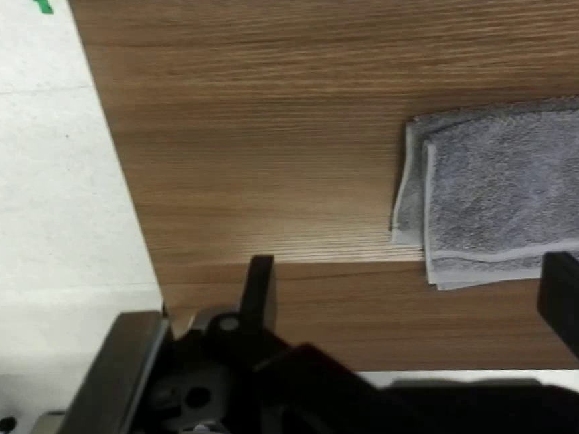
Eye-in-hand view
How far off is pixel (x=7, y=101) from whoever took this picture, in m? About 1.37 metres.
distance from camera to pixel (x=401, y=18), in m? About 0.36 metres.
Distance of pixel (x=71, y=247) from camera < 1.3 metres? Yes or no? No.
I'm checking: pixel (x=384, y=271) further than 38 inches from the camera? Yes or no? No.
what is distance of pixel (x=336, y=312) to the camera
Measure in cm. About 54 centimetres.
